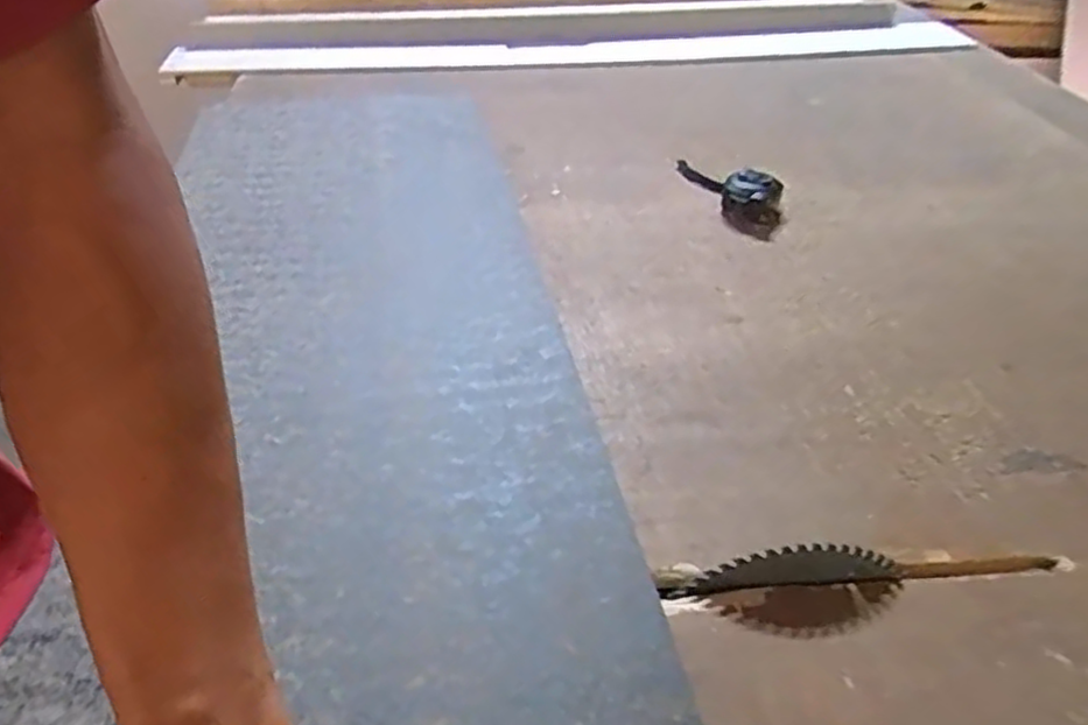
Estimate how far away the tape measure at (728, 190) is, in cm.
89.1
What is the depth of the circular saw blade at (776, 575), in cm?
47.8
